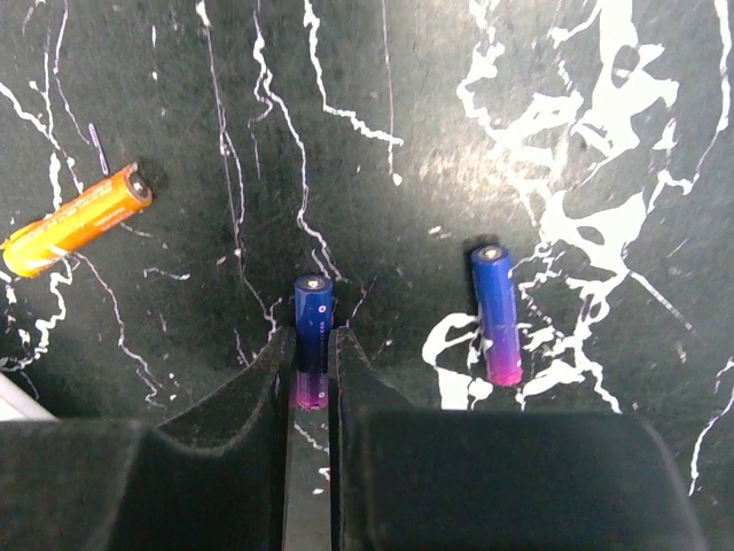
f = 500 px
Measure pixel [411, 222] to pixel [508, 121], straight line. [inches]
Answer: around 1.4 inches
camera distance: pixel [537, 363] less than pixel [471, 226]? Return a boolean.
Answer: false
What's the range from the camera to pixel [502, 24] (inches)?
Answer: around 4.4 inches
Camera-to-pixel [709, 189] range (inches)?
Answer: around 5.3 inches
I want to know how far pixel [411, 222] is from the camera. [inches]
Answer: around 5.3 inches
